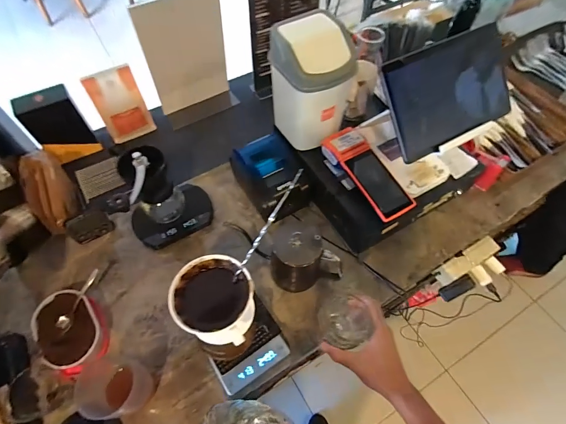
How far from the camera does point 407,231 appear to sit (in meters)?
0.703

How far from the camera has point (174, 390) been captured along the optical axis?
0.550 meters

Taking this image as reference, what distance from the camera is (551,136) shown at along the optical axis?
0.848m

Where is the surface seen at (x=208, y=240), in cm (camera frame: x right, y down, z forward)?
(-17.5, 6.8, 73.2)

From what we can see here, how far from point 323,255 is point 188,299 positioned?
0.805 feet

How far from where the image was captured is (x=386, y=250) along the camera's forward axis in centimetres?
69.8

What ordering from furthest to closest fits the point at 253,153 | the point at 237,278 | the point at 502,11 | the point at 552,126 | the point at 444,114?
the point at 502,11 > the point at 552,126 > the point at 253,153 > the point at 444,114 > the point at 237,278

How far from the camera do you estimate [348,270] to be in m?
0.669

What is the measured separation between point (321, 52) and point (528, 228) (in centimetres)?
145.6

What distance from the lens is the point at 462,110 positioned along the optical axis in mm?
546

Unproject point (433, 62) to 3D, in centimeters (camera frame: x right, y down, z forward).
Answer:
(23.0, -22.8, 50.3)

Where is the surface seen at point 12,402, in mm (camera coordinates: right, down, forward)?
(-452, 318, 508)

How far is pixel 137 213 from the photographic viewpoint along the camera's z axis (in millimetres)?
727

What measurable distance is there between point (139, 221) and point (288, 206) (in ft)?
1.133

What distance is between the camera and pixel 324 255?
568 mm

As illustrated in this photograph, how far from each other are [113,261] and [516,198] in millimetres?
939

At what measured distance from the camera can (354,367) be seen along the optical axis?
0.456 meters

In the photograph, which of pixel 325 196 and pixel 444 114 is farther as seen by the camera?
pixel 325 196

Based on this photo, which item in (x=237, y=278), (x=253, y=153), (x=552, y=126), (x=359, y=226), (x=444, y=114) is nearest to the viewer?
(x=237, y=278)

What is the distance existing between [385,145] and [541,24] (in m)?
0.895

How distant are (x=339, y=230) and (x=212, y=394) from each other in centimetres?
41.1

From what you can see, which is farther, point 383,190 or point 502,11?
point 502,11

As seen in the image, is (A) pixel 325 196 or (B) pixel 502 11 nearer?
(A) pixel 325 196
